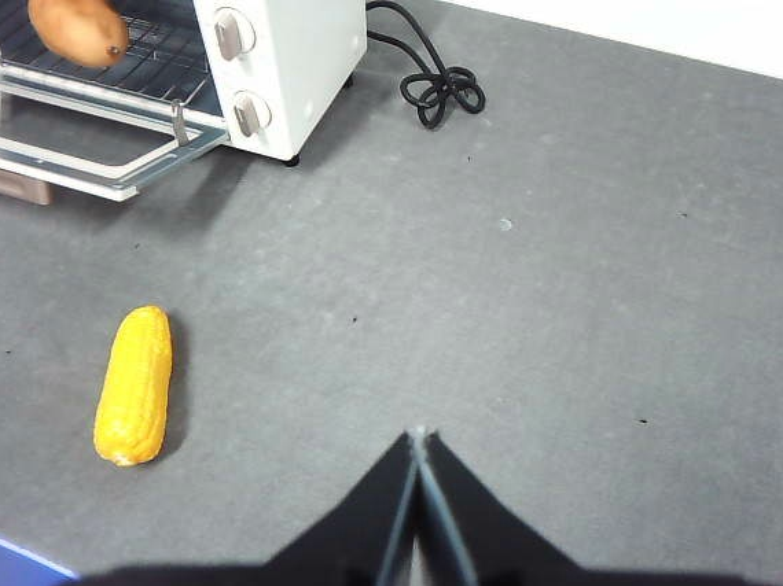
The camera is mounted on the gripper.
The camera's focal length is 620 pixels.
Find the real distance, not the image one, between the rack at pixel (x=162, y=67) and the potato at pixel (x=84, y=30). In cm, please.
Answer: 15.2 cm
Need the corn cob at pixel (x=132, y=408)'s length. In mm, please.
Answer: 123 mm
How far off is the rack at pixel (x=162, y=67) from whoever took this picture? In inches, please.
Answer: 26.0 in
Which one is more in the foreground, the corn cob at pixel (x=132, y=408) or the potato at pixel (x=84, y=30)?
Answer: the corn cob
